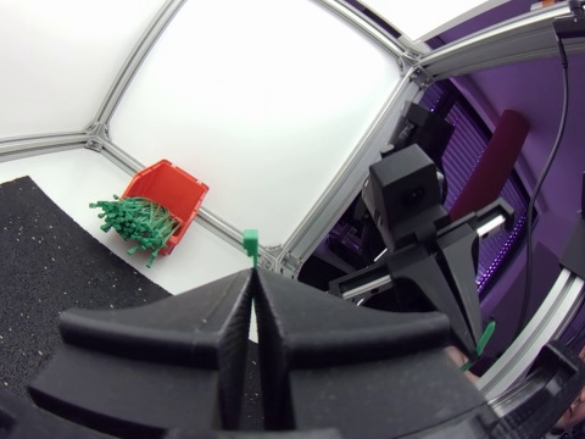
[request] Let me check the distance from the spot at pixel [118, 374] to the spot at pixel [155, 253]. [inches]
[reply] about 16.8in
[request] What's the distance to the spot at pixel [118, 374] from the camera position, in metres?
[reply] about 0.032m
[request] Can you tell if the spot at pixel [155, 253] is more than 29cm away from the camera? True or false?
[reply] true
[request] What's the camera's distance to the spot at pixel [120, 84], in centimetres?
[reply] about 62.7cm
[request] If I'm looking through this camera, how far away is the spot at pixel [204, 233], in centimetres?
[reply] about 74.0cm
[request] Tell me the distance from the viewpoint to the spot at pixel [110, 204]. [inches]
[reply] about 15.0in
